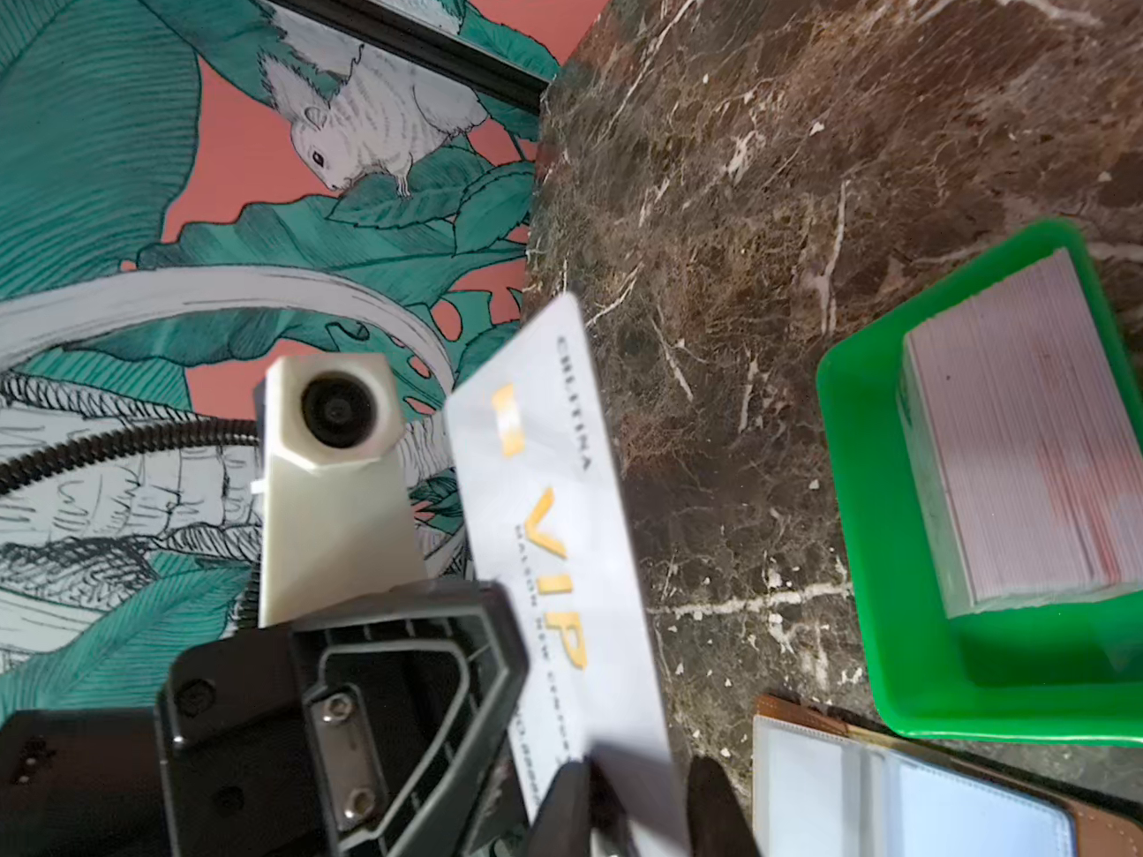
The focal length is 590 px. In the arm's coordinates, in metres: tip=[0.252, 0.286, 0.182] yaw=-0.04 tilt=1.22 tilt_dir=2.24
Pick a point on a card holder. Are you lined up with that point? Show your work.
Card holder: pixel (1113, 852)
Spot straight below the gripper: (1054, 740)
Gap right in the image: about -0.008 m (measured in the arm's xy plane; from this camera angle, the point appears right of the landing spot)
Gap up in the image: about -0.029 m
Image right, in the arm's axes = (cos(yaw), sin(yaw)) = (cos(-0.04), sin(-0.04)) = (0.999, -0.040)
Image up, in the arm's axes = (-sin(yaw), cos(yaw)) = (0.040, 0.999)
Move = gap right * image right + gap up * image up = -0.008 * (0.999, -0.040) + (-0.029) * (0.040, 0.999) = (-0.009, -0.029) m
New position = tip + move = (0.252, 0.286) + (-0.009, -0.029) = (0.243, 0.257) m
Length of the move = sqrt((-0.009)^2 + (-0.029)^2) = 0.030 m
Lined up (within 0.02 m)? 0.030 >= 0.02, so no
